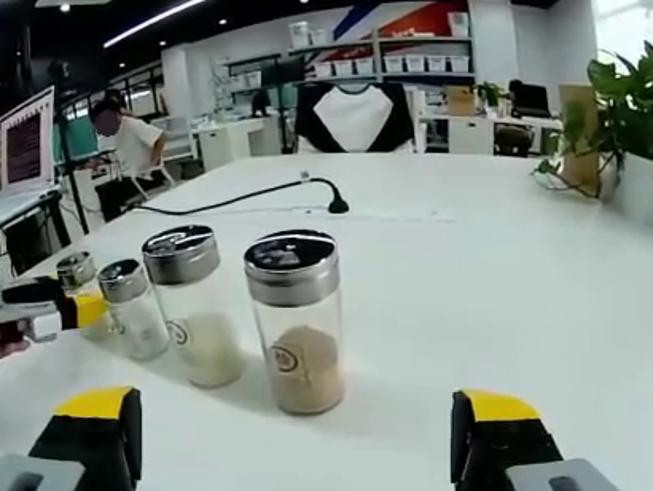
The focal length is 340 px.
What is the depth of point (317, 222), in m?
0.547
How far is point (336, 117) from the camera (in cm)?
126.7
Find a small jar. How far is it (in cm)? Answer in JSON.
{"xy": [293, 263], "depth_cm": 17.2}
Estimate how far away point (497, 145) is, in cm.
253.9
